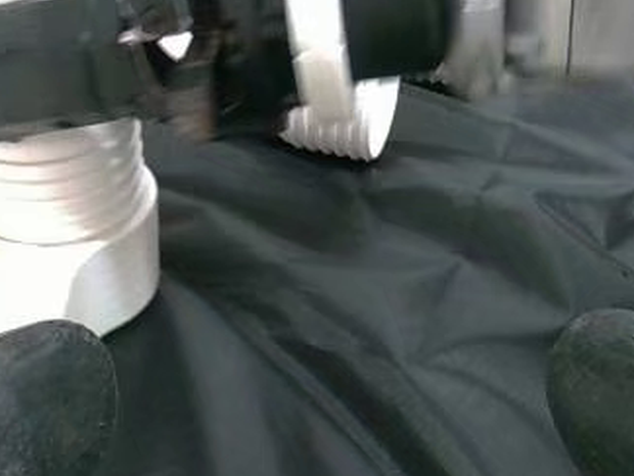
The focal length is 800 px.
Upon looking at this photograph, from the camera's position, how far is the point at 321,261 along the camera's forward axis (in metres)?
0.29

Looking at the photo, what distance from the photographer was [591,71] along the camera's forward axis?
0.17 meters

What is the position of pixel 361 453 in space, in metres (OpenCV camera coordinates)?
(0.012, 0.062, 0.225)

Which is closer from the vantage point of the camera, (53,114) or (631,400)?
(631,400)

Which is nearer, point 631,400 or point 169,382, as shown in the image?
point 631,400

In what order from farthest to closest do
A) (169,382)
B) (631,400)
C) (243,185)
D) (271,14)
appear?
(243,185) → (169,382) → (271,14) → (631,400)

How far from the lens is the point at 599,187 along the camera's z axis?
34.3cm

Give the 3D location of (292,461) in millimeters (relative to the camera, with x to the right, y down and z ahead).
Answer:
(-7, 63, 219)

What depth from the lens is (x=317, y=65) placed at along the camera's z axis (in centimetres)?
17.0

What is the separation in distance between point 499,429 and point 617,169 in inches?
6.47

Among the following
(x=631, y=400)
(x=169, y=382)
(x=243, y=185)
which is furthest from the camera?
(x=243, y=185)

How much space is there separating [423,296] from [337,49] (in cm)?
13.2

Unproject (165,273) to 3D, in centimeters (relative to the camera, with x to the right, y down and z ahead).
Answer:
(-5.4, 1.3, 27.8)

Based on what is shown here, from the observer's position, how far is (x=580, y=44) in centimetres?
16.5

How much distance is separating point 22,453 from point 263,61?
11.8 centimetres

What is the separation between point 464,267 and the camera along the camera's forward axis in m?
0.30

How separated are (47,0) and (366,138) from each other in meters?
0.18

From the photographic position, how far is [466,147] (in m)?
0.37

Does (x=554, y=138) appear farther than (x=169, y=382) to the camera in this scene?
Yes

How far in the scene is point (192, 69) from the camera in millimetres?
169

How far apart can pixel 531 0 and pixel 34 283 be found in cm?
14.0

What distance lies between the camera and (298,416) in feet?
0.76

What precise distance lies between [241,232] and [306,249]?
26 millimetres
